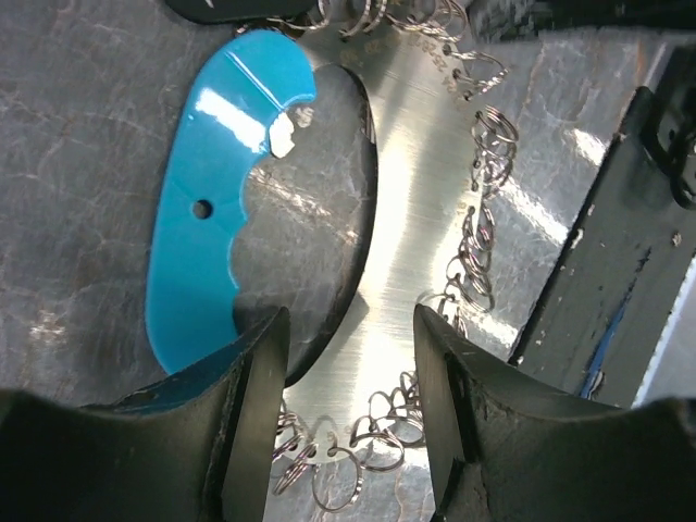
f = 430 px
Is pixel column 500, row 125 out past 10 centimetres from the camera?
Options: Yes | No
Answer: Yes
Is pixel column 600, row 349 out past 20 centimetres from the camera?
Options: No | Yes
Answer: Yes
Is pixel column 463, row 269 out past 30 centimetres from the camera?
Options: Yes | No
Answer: No
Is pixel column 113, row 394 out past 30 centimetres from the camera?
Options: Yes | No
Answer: No
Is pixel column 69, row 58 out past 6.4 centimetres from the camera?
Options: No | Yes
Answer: Yes
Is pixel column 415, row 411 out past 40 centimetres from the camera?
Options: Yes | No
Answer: No
